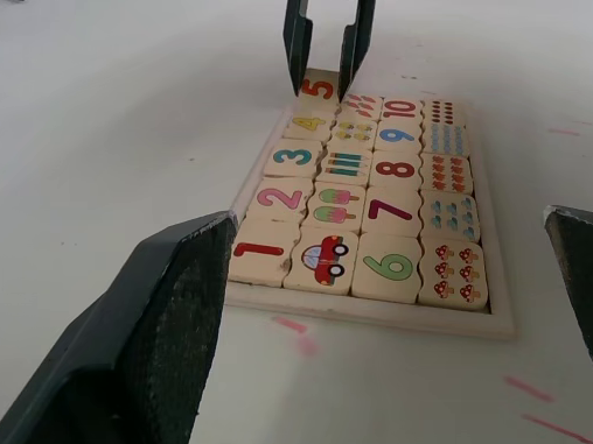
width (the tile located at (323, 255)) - 3 cm.
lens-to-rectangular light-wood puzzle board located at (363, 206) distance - 23 cm.
